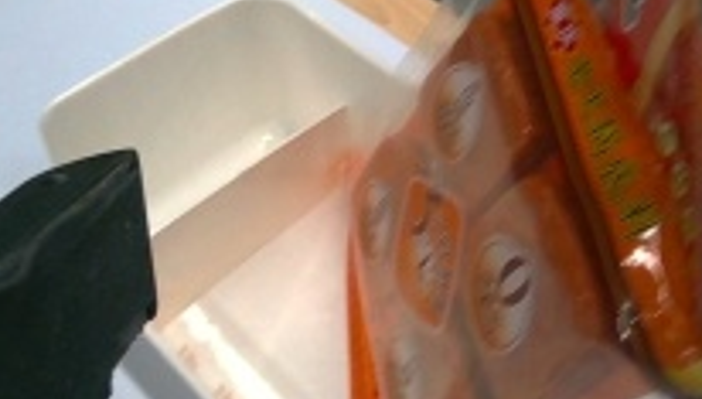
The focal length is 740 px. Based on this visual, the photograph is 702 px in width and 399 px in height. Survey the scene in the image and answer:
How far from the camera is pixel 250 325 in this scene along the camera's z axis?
35.6cm

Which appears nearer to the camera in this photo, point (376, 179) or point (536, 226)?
point (536, 226)

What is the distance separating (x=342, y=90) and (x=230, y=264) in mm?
99

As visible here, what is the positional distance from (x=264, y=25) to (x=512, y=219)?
0.19 m

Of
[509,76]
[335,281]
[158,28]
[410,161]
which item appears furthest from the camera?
[158,28]

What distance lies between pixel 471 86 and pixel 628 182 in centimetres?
7.8

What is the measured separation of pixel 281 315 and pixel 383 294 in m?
0.07

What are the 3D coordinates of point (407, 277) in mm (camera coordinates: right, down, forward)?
(22, 30, 286)

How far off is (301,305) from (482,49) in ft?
0.55

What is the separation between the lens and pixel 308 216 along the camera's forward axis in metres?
0.39

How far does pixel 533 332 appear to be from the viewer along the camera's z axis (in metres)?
0.21

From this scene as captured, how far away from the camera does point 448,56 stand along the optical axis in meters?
0.27

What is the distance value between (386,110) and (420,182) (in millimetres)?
69

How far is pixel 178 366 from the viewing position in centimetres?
29.7

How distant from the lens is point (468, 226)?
9.62 inches

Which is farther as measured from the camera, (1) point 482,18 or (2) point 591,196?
(1) point 482,18

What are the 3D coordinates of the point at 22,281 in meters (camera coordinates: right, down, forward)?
(-0.028, 0.007, 0.068)

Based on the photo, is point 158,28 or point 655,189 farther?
point 158,28

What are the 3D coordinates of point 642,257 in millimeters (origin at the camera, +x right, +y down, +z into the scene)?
(72, 15, 179)

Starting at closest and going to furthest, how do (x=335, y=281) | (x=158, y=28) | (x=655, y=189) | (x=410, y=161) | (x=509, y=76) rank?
(x=655, y=189)
(x=509, y=76)
(x=410, y=161)
(x=335, y=281)
(x=158, y=28)

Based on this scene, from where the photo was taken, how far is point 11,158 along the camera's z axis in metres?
0.42

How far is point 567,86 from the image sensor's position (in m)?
0.21

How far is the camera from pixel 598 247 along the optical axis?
0.19 metres
